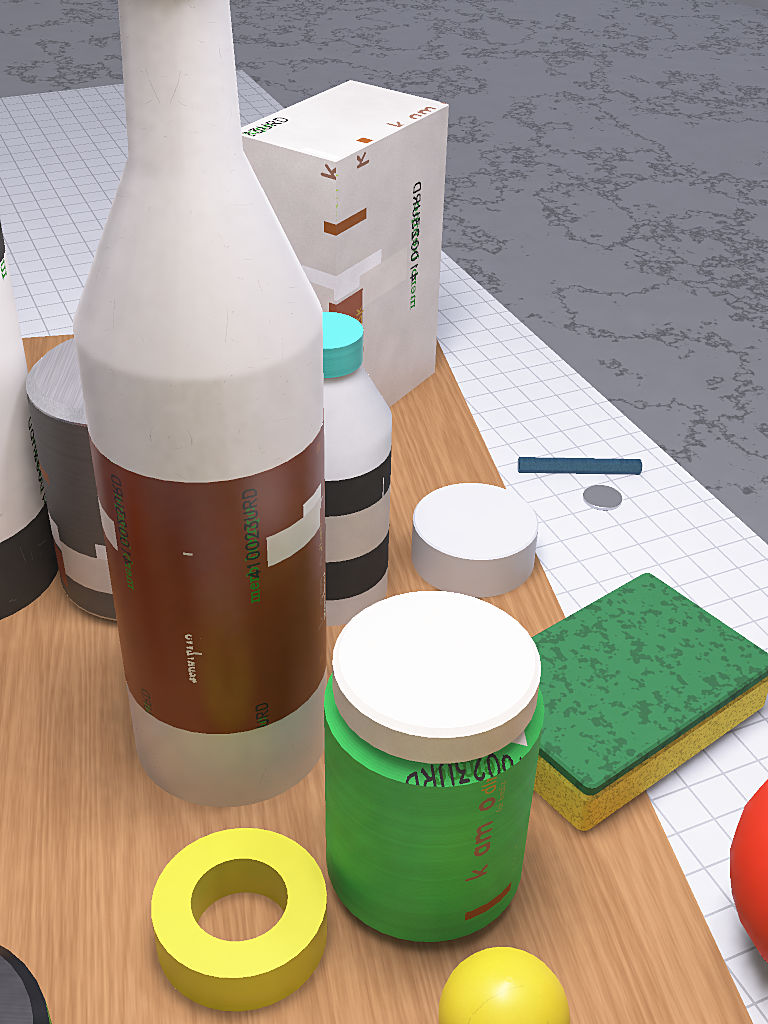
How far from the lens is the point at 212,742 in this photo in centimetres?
43.3

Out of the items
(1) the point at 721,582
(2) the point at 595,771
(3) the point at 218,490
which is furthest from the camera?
(1) the point at 721,582

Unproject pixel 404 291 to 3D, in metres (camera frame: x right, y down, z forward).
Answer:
(0.011, -0.117, 0.646)

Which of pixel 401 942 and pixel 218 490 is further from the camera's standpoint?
pixel 401 942

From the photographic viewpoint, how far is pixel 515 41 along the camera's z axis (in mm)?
3402

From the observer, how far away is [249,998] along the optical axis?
386 mm

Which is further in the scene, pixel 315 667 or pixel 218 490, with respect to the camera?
pixel 315 667

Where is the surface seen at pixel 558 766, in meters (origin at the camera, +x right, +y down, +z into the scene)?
(0.064, 0.093, 0.442)

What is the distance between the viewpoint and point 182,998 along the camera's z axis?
1.289 ft

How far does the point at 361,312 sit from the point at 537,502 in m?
0.132

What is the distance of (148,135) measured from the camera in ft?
1.067

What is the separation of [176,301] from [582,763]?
223mm

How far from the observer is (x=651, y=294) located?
2.180 m

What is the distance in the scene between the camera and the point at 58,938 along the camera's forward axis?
1.343 feet

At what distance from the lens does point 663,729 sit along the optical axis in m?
0.455

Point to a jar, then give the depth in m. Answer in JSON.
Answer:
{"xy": [430, 763], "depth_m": 0.358}

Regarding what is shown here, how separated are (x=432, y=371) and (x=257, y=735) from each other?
32.5 centimetres

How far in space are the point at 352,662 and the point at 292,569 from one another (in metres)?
0.046
